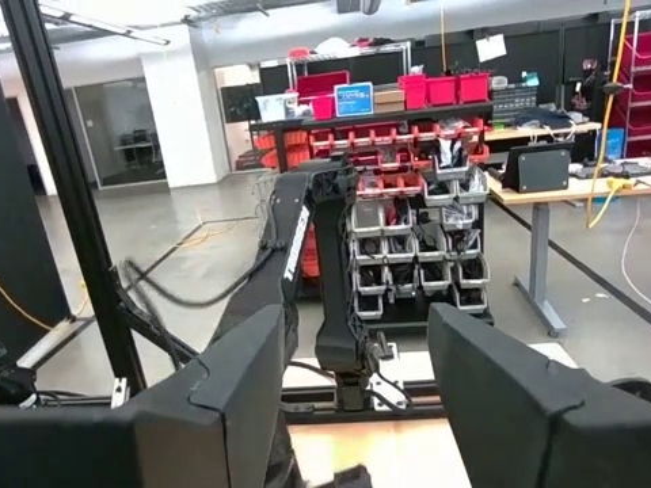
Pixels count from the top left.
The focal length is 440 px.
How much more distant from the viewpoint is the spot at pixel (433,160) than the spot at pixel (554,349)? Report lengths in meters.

1.40 metres.

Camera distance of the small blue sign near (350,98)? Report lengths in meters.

2.20 metres.

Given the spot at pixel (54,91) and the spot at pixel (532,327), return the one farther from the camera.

The spot at pixel (532,327).

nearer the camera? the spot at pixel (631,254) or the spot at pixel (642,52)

The spot at pixel (631,254).

